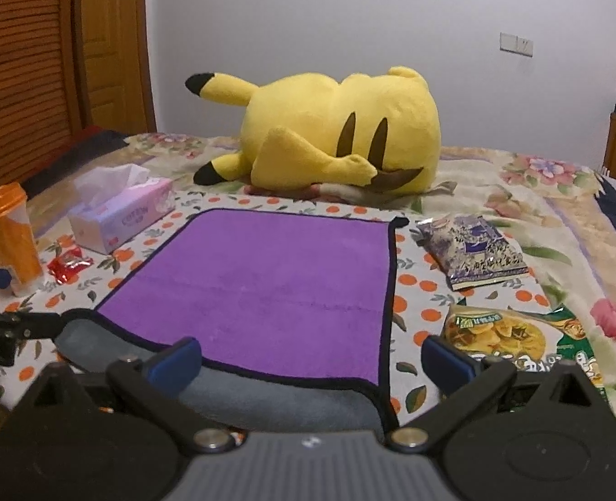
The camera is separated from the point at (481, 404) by 64mm.
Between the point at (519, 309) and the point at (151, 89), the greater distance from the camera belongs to the point at (151, 89).
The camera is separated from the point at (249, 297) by 333mm.
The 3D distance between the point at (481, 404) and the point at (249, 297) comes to 286mm.
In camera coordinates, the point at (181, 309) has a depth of 315mm.
